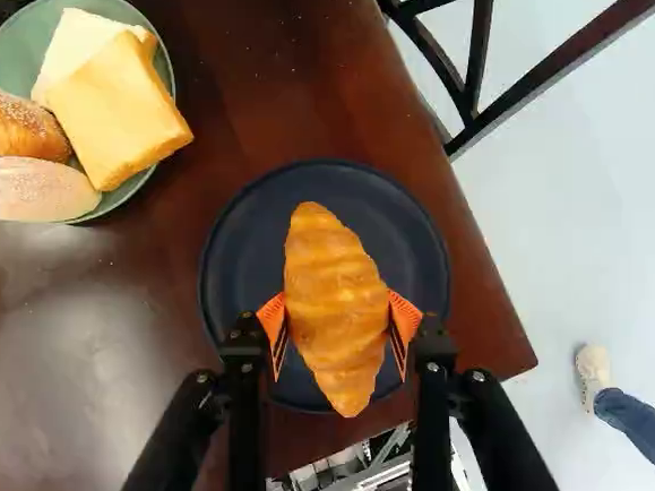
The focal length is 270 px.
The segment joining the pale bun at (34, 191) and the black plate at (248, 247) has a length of 203 mm.
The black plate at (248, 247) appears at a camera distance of 292 mm.
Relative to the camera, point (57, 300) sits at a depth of 310 mm.
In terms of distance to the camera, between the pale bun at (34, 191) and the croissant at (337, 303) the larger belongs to the pale bun.
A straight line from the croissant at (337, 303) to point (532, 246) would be 1127 mm long.
